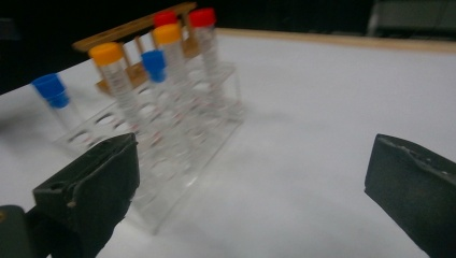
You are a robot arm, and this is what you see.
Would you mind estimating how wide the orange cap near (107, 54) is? Just about 0.022 metres.
